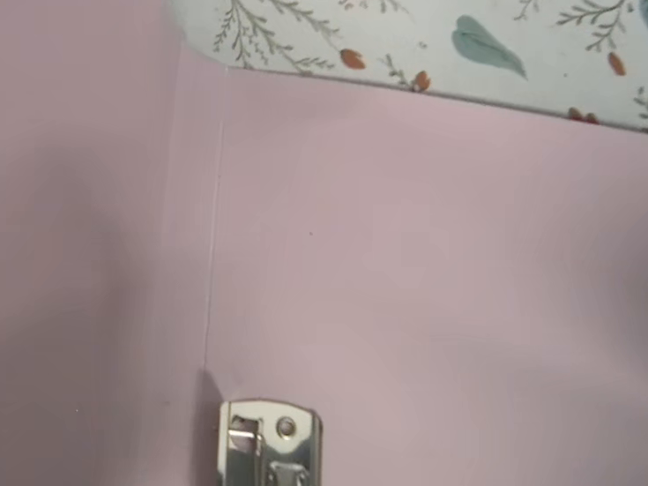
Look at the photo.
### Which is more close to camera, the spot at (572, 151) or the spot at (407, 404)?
spot at (407, 404)

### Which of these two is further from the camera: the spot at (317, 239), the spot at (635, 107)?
spot at (635, 107)

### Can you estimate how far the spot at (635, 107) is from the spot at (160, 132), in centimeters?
19.1

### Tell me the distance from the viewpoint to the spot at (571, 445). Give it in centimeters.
21.7

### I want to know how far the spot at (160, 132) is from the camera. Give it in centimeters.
18.5

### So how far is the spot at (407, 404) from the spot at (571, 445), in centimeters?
5.2

